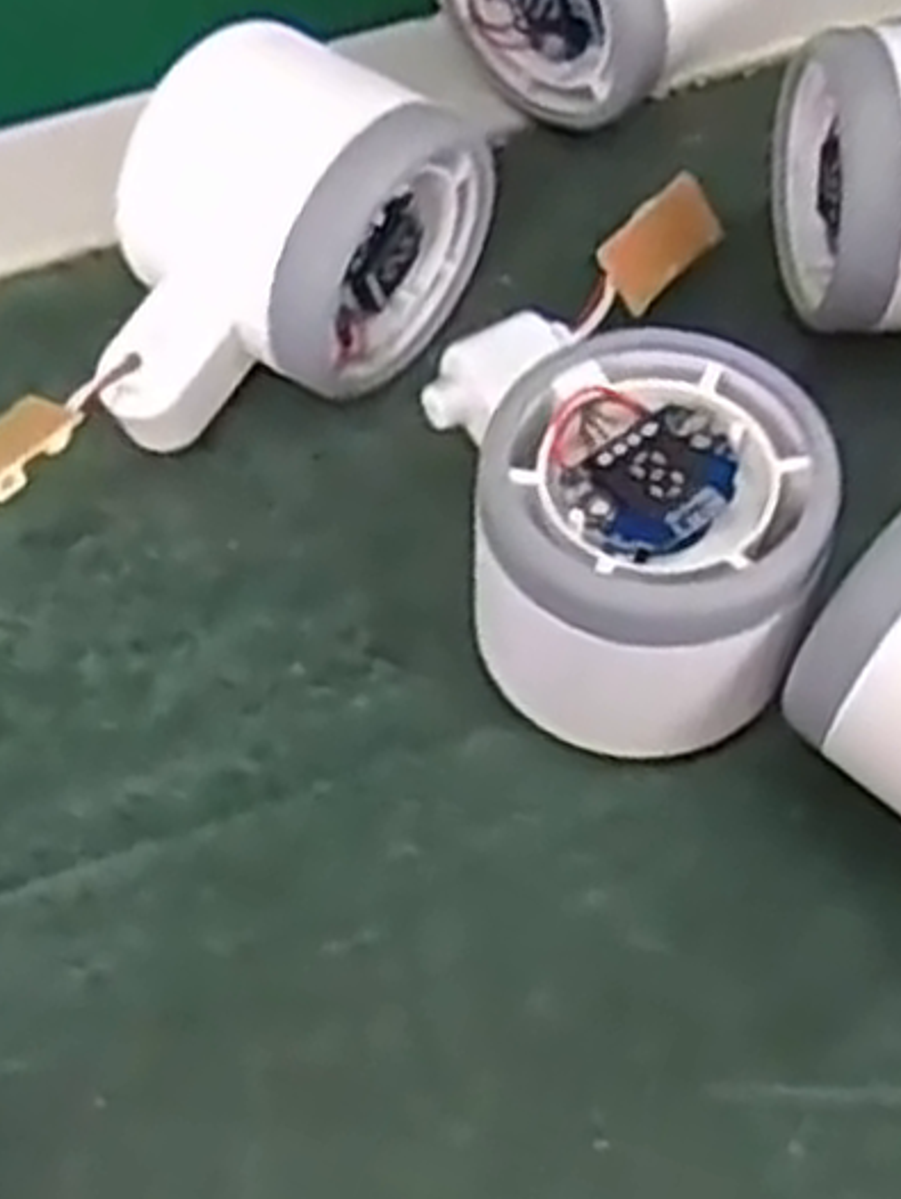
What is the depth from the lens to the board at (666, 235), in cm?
35.6
